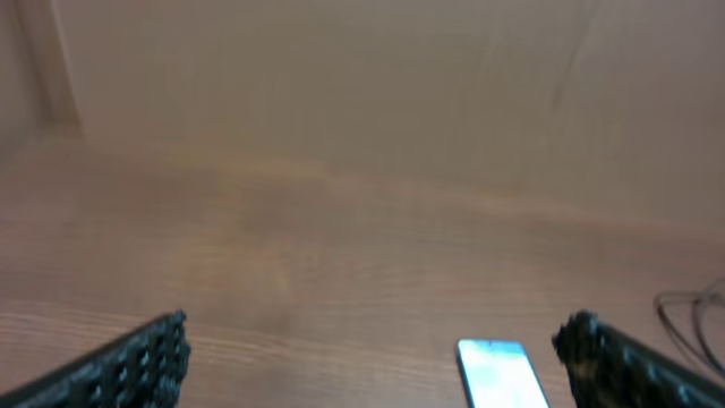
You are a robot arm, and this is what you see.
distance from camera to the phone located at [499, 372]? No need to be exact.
37 centimetres

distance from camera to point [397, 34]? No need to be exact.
56 centimetres

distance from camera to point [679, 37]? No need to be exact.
55 centimetres

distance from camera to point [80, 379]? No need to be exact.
7 centimetres

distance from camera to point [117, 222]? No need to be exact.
48 centimetres

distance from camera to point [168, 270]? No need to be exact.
42 centimetres

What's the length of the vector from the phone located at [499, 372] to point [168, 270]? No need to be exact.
38 centimetres

